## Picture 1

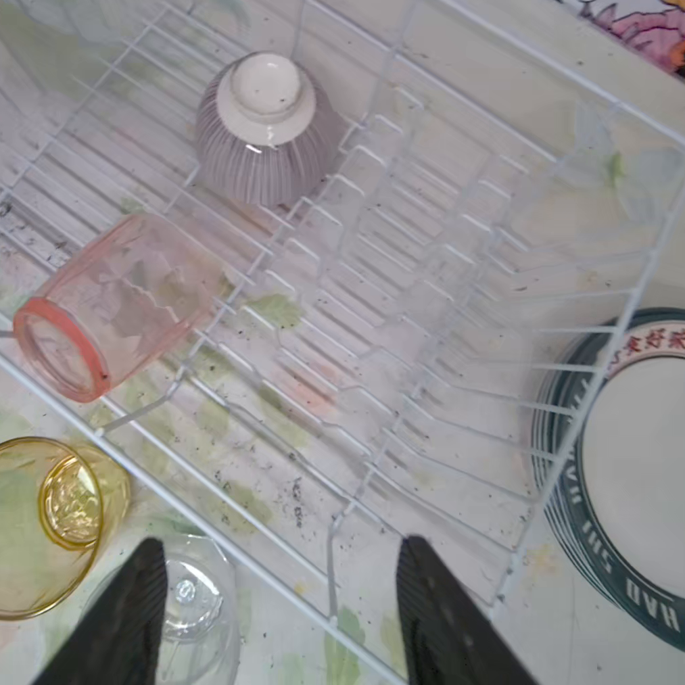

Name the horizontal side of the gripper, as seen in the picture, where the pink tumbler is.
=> Left.
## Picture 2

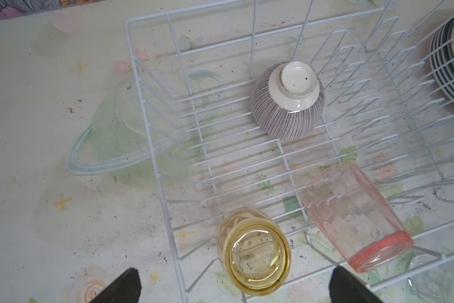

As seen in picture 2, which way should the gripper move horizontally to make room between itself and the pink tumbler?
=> Left.
